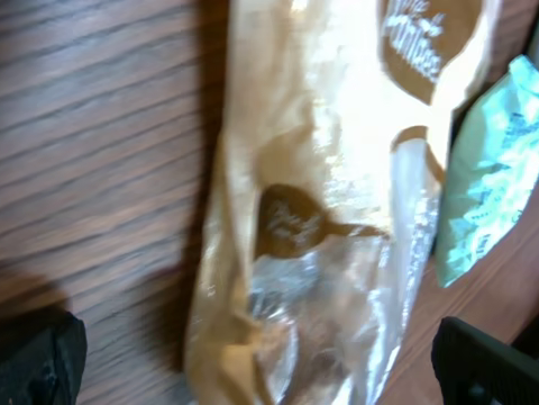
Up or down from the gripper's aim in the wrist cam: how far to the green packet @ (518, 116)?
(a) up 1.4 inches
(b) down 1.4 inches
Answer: a
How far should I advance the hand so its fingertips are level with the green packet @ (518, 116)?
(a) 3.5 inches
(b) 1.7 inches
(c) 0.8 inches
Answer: a
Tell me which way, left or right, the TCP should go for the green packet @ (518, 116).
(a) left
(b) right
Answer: b
